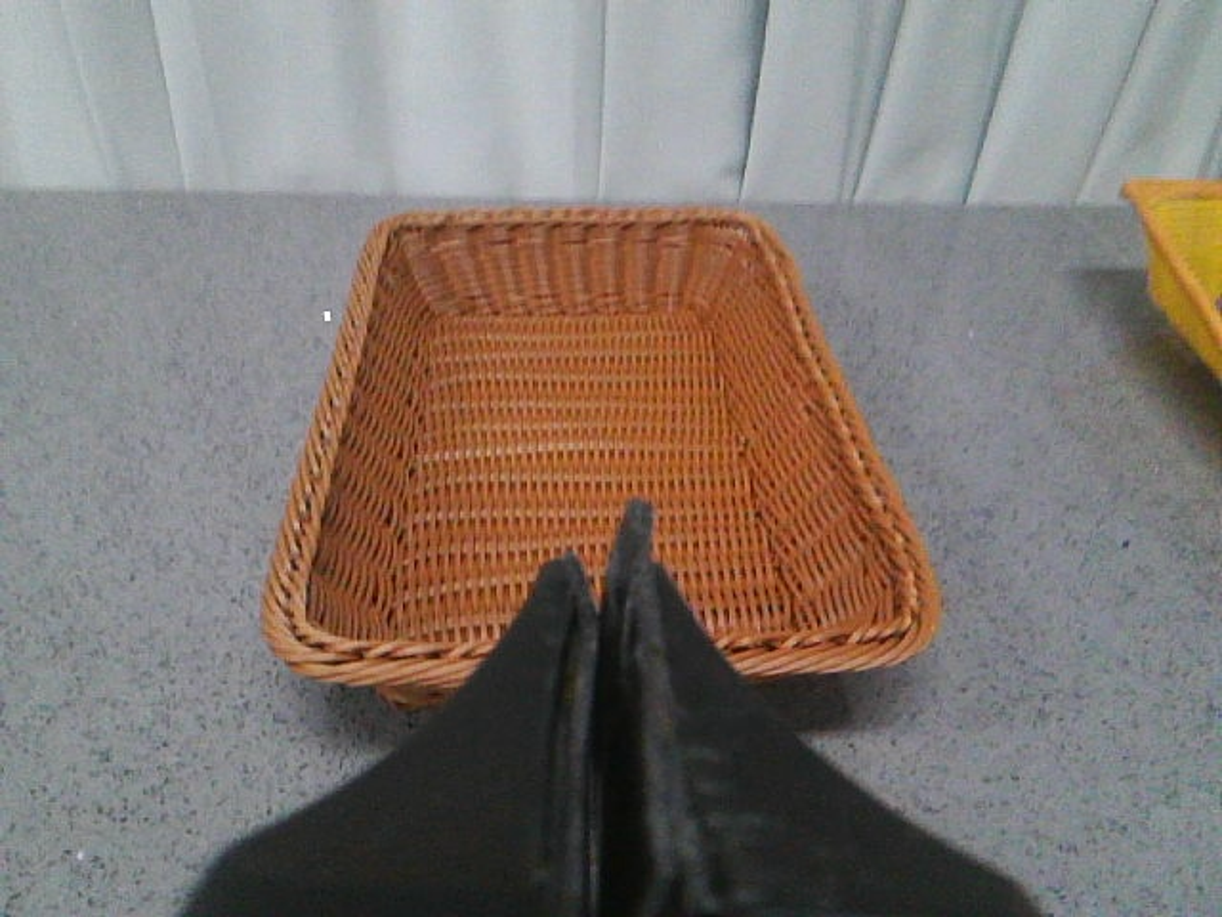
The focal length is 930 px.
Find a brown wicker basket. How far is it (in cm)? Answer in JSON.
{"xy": [541, 367], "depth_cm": 54.3}
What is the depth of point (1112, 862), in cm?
33.7
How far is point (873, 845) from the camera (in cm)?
6.2
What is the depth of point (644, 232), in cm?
57.7
